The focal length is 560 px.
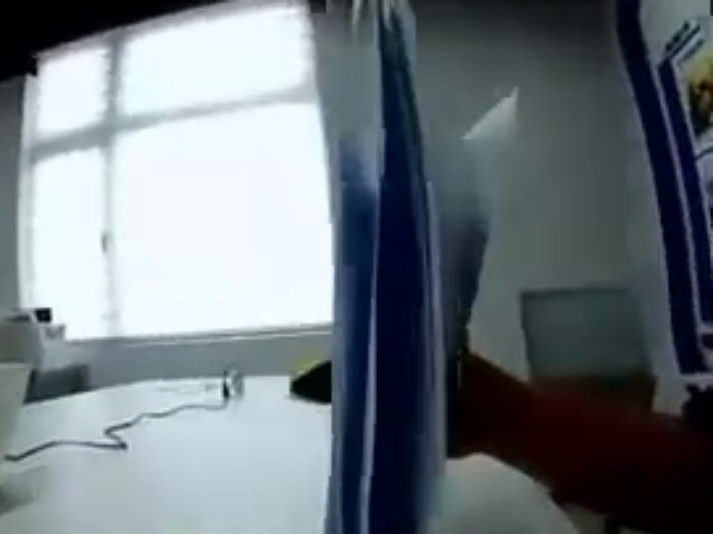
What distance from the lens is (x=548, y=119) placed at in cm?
251.0

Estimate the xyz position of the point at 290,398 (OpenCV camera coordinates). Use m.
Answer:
(-0.155, 0.315, 1.301)

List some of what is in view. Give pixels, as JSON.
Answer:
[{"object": "bright windows", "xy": [174, 177]}, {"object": "thin cable", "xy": [117, 435]}]

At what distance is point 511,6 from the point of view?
258.1 centimetres

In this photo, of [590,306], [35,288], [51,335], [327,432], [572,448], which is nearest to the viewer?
[572,448]

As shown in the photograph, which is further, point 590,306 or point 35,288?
point 35,288

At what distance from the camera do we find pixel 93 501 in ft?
1.61

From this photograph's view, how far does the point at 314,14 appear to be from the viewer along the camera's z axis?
272.9 centimetres

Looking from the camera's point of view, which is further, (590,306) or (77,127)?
(77,127)

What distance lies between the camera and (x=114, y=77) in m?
2.77

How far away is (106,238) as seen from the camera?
2.67 m

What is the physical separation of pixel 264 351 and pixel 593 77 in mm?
2118

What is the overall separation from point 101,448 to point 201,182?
206.2 centimetres

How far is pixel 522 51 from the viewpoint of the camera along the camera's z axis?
2554mm

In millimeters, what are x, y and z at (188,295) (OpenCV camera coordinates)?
(-814, 136, 2604)

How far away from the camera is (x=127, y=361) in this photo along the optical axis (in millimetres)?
2572

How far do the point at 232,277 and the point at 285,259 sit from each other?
26.9 cm

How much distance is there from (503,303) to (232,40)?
1911 mm
